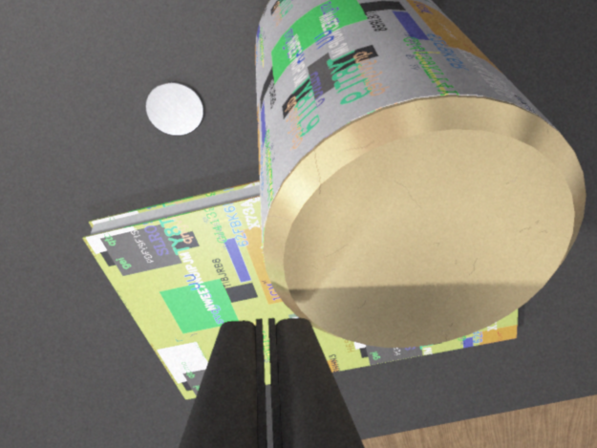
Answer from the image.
Input: What distance is the can at (x=402, y=173) from the camera at? Use a full sentence.
Output: From the lens, the can at (x=402, y=173) is about 94 mm away.
Input: Point (x=247, y=223) is how far from the camera? Use a full sentence.
Output: The camera depth at point (x=247, y=223) is 237 mm.
Input: How far is the coin at (x=174, y=108) from where the picture was taken? Use a full sentence.
Output: Measured from the camera, the coin at (x=174, y=108) is 211 mm away.
Input: What's the distance to point (x=216, y=251) from the camera position? Use a full sentence.
Output: The camera sees point (x=216, y=251) at a depth of 246 mm.
Input: Which is the closer of the two, point (x=488, y=232) or point (x=155, y=118)? Use a full sentence.
Output: Looking at point (x=488, y=232) and point (x=155, y=118), what sits nearer the lens is point (x=488, y=232).
Input: By how much does the camera's distance to point (x=590, y=377) exceed its distance to point (x=517, y=47)? Use a full sentence.
Output: How much farther point (x=590, y=377) is than point (x=517, y=47) from the camera: 147 mm.
